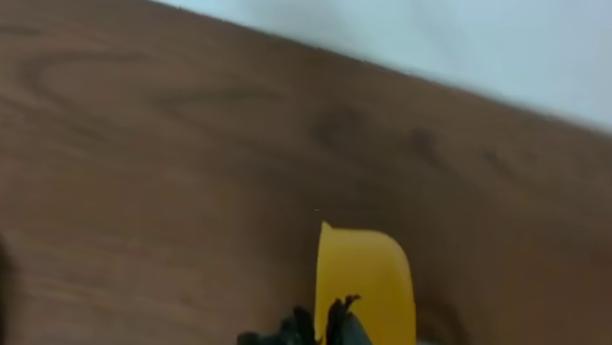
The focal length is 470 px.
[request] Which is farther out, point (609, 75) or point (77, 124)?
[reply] point (609, 75)
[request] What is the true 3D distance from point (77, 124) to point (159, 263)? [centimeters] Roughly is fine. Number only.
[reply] 13
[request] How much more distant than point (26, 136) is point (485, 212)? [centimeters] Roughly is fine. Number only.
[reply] 6
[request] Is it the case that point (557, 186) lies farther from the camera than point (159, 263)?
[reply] yes
